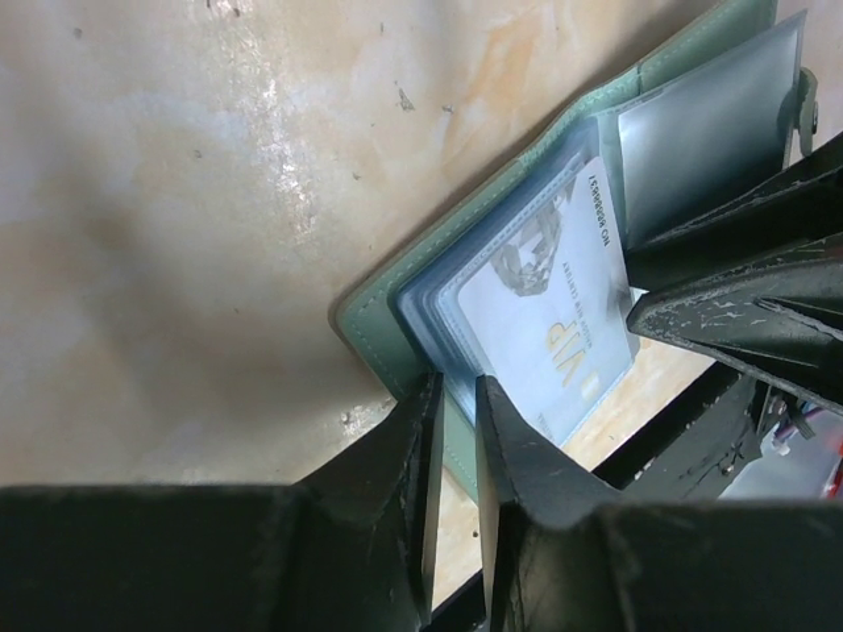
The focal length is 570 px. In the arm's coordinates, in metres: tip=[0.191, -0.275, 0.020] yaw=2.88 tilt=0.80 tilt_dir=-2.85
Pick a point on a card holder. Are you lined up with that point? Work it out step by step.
Card holder: at (369, 325)
Spot straight below the gripper: (454, 390)
Offset right in the picture ≈ -0.022 m
Offset up in the picture ≈ 0.024 m
Picture right, in the arm's axes = (cos(yaw), sin(yaw)) = (cos(2.88), sin(2.88)) = (-0.966, 0.259)
Picture up, in the arm's axes = (-sin(yaw), cos(yaw)) = (-0.259, -0.966)
Move = offset right × picture right + offset up × picture up = -0.022 × (-0.966, 0.259) + 0.024 × (-0.259, -0.966) = (0.015, -0.029) m
Goal = tip + move = (0.191, -0.275) + (0.015, -0.029) = (0.206, -0.304) m
Distance to move = √(0.015² + (-0.029)²) = 0.033 m
Lined up (within 0.02 m)? 0.033 ≥ 0.02, so no
